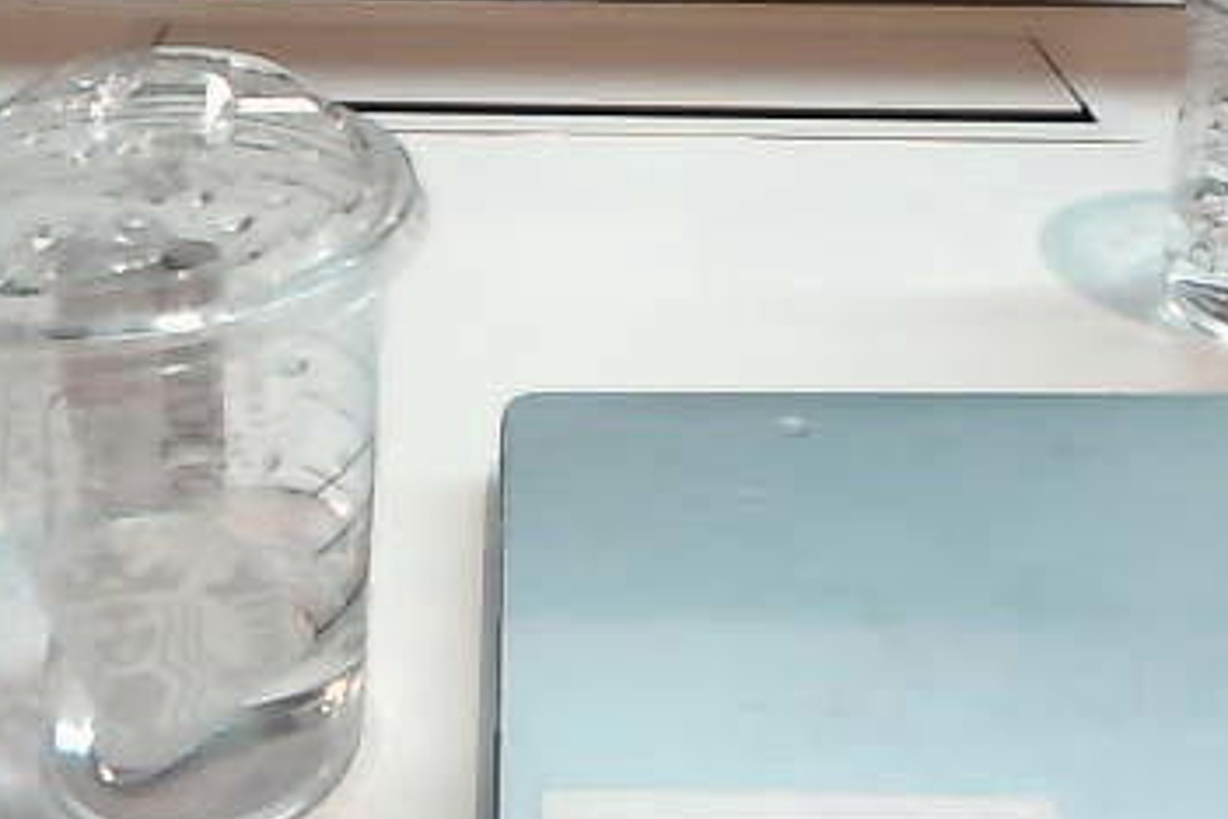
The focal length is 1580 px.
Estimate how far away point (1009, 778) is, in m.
0.289
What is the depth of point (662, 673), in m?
0.313
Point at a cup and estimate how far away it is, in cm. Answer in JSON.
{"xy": [131, 267], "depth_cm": 24.0}
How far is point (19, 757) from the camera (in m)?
0.317
